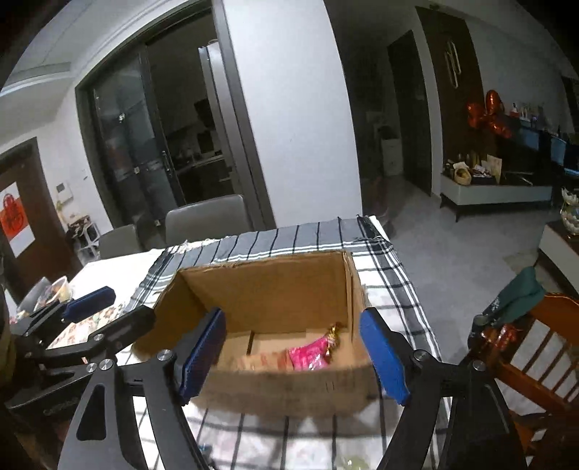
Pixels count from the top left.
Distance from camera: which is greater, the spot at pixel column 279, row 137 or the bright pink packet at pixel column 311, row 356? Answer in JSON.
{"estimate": "spot at pixel column 279, row 137"}
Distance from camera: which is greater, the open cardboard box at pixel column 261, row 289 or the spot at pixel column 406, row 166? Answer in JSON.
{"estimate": "spot at pixel column 406, row 166"}
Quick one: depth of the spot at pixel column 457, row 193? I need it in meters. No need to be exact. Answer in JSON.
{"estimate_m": 1.62}
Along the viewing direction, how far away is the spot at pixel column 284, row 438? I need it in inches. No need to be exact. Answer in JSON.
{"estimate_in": 8}
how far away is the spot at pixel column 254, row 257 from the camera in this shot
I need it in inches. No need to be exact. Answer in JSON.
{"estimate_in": 22}
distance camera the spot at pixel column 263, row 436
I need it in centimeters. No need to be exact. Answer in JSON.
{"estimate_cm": 21}
